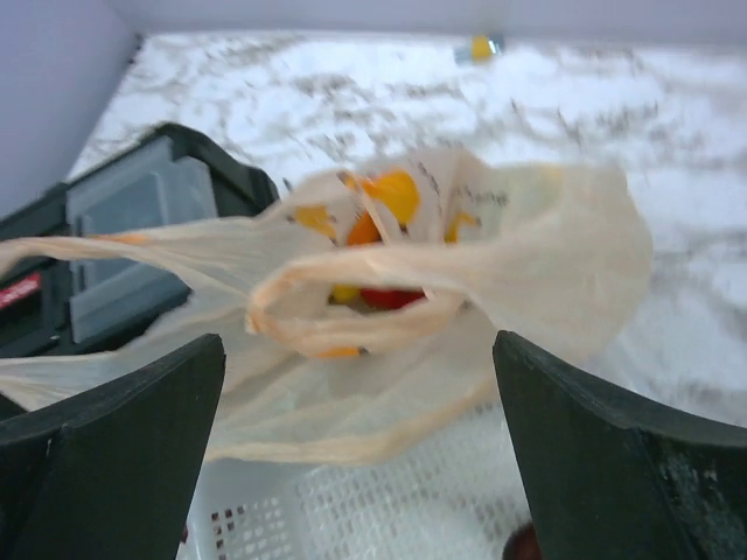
(1) Measured only along the gripper's pointing direction, how far away from the fingertips is the red label in mm? Number only.
Solution: 149
(2) Quick one: is the red label leftward of the tool tip?
Solution: Yep.
